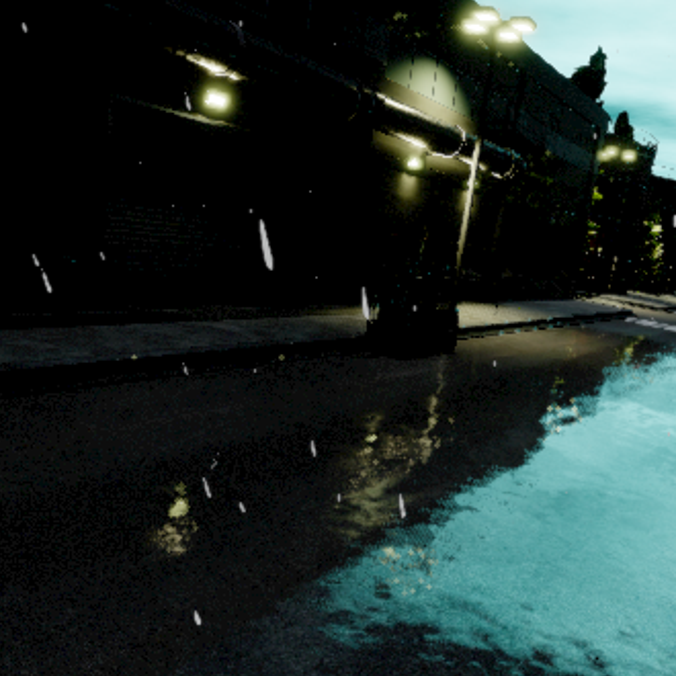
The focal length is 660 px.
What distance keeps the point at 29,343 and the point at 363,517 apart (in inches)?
281

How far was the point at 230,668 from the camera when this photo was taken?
15.0 ft

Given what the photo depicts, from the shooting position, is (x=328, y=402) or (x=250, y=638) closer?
(x=250, y=638)

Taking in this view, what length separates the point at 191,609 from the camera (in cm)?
520

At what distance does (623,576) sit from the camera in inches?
242

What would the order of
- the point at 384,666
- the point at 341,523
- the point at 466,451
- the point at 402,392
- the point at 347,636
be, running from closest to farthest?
the point at 384,666 < the point at 347,636 < the point at 341,523 < the point at 466,451 < the point at 402,392

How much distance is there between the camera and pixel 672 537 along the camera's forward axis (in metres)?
7.15

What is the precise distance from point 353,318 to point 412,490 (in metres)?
11.3

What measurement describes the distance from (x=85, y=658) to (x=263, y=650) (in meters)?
1.13

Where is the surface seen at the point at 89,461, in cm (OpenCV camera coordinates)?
(-266, 138, 778)

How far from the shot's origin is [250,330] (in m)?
15.0

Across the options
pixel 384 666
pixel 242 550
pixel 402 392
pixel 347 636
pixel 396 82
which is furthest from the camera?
pixel 396 82

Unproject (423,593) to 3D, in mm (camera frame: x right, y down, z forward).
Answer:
(765, 2233, 5626)

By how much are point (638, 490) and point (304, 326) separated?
9.60 meters

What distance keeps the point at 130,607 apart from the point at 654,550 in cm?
531

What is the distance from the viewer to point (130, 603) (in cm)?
523

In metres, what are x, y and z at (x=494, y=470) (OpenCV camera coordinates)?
(2.19, 1.83, 8.78)

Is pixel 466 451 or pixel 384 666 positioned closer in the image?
pixel 384 666

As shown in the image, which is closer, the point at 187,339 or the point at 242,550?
the point at 242,550

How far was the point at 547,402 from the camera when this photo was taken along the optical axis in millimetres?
12957

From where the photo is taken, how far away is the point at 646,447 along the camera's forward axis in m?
10.6

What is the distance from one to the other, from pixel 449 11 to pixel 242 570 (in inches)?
846

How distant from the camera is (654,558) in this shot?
660 centimetres
